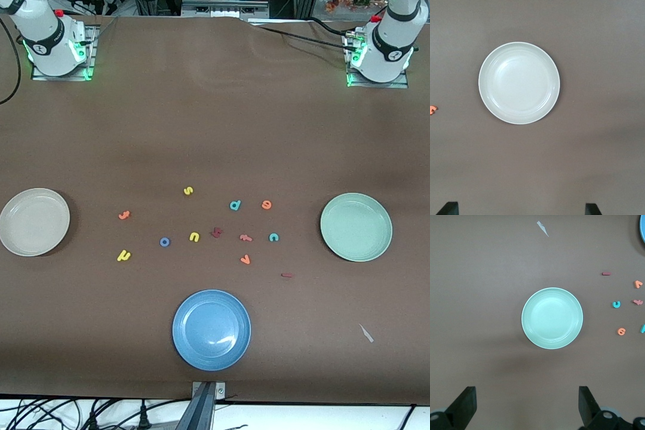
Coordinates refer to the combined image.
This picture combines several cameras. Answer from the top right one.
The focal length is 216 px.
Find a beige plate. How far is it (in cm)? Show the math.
Position in the image: (519, 82)
Endpoints: (519, 41), (519, 124)
Size in the image = 124 − 41 = 83 px
Actual size ≈ 20.0 cm
Distance = focal length × actual size ÷ size in the image = 216 × 20.0 ÷ 83 = 52.0 cm
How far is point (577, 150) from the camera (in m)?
0.605
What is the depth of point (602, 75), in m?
0.543
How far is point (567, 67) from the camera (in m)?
0.536
